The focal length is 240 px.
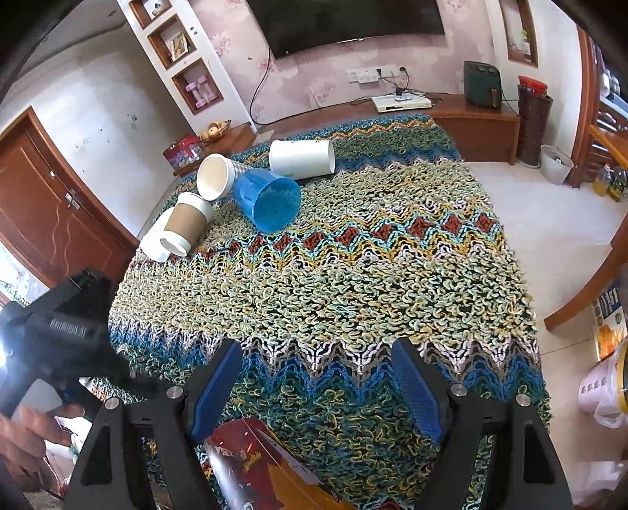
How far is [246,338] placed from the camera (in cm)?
23.2

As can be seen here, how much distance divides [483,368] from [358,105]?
155.8 cm

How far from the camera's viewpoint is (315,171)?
323 mm

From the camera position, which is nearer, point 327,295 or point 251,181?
point 327,295

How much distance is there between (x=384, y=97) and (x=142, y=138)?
2.408 metres

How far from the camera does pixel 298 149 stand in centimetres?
30.4

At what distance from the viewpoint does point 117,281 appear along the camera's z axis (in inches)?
66.63

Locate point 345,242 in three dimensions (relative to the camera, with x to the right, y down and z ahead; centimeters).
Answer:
(3.0, -3.7, 25.8)

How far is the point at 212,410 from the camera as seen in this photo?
7.3cm

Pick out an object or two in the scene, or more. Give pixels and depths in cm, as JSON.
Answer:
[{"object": "knitted cloth", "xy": [353, 275], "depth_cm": 22.9}, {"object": "blue cup", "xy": [269, 200], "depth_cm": 27.5}]

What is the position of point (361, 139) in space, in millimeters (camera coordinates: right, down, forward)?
(77, -245, 375)

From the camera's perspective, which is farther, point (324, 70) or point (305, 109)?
point (305, 109)

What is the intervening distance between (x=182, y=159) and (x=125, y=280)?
3.845 ft

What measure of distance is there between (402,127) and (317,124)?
3.352ft

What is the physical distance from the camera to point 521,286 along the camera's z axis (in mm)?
165

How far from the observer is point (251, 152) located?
487 mm

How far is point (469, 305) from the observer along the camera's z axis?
0.179m

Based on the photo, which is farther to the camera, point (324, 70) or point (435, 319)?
point (324, 70)
